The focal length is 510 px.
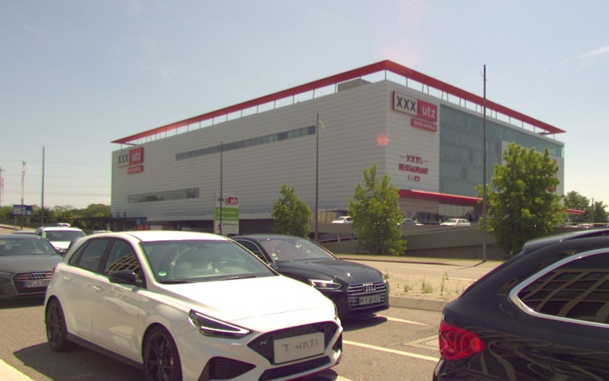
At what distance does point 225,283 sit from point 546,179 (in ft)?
103

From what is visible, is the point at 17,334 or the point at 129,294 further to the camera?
the point at 17,334

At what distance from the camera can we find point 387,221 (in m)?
42.0

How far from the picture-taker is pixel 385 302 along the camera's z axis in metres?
7.68

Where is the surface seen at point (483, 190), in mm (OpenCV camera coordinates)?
(10770, -19, 29638)

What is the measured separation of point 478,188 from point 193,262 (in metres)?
31.9

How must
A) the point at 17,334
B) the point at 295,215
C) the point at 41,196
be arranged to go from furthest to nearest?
the point at 41,196 → the point at 295,215 → the point at 17,334

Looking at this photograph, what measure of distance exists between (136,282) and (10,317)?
5653 mm

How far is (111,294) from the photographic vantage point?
208 inches

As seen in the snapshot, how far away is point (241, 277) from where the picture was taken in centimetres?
535

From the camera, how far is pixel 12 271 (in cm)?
1042

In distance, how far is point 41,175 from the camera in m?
65.0

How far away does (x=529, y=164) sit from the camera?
33.0 meters

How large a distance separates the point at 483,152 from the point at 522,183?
380 centimetres

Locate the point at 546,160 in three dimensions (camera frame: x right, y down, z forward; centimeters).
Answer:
(1587, -193, 3210)

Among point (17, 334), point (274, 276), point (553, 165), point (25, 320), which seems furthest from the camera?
point (553, 165)

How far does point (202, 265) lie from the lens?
253 inches

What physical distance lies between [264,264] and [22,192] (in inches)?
3278

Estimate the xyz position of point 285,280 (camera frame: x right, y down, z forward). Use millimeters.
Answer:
(-196, 929, 5417)

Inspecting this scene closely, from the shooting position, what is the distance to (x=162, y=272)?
16.9ft

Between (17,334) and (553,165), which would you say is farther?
(553,165)

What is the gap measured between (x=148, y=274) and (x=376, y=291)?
148 inches
